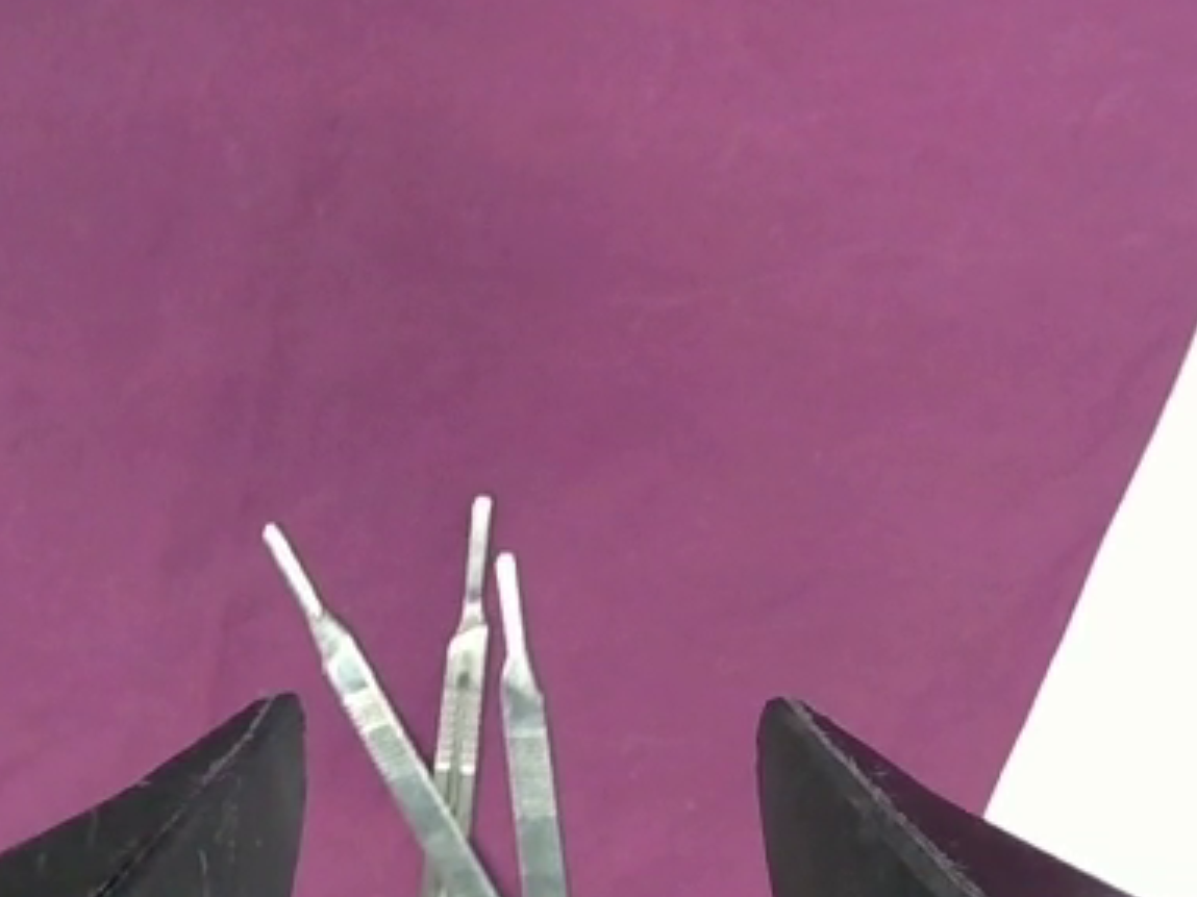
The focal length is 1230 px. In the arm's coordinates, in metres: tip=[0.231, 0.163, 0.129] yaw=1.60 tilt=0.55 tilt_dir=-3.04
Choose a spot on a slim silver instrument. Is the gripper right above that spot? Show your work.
Slim silver instrument: at (351, 679)
Going straight down, the gripper lands at: (558, 487)
Gap right in the image ≈ -0.046 m
Gap up in the image ≈ -0.046 m
Image right, in the arm's axes = (cos(yaw), sin(yaw)) = (cos(1.60), sin(1.60)) = (-0.029, 1.000)
Image up, in the arm's axes = (-sin(yaw), cos(yaw)) = (-1.000, -0.029)
Move = gap right * image right + gap up * image up = -0.046 * (-0.029, 1.000) + (-0.046) * (-1.000, -0.029) = (0.047, -0.045) m
Target = tip + move = (0.231, 0.163) + (0.047, -0.045) = (0.278, 0.118) m
Distance to move = sqrt(0.047^2 + (-0.045)^2) = 0.065 m
Lined up (within 0.02 m)? 0.065 >= 0.02, so no
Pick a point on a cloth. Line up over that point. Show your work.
Cloth: at (742, 195)
Going straight down, the gripper lands at: (558, 487)
Gap right in the image ≈ 0.036 m
Gap up in the image ≈ 0.060 m
Image right, in the arm's axes = (cos(yaw), sin(yaw)) = (cos(1.60), sin(1.60)) = (-0.029, 1.000)
Image up, in the arm's axes = (-sin(yaw), cos(yaw)) = (-1.000, -0.029)
Move = gap right * image right + gap up * image up = 0.036 * (-0.029, 1.000) + 0.060 * (-1.000, -0.029) = (-0.061, 0.034) m
Target = tip + move = (0.231, 0.163) + (-0.061, 0.034) = (0.170, 0.197) m
Distance to move = sqrt((-0.061)^2 + 0.034^2) = 0.070 m
Lined up before moving (within 0.02 m)? 0.070 >= 0.02, so no
